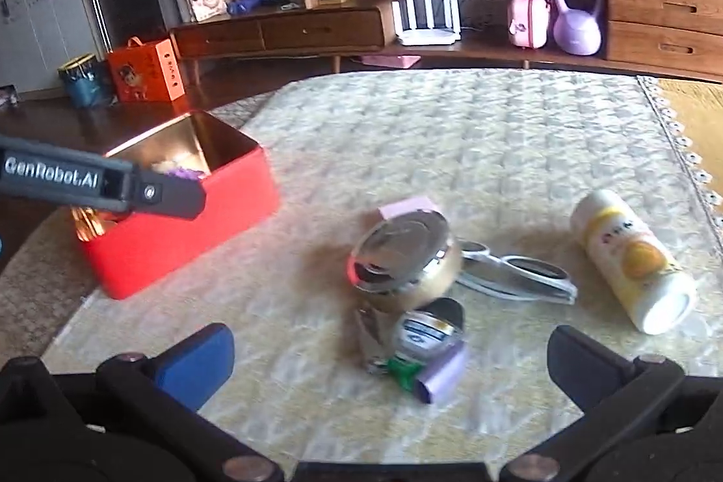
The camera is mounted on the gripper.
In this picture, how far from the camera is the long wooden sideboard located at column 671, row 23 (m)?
1.331
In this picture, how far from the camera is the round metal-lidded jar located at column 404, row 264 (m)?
0.308
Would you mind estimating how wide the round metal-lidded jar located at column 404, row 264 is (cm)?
7.2
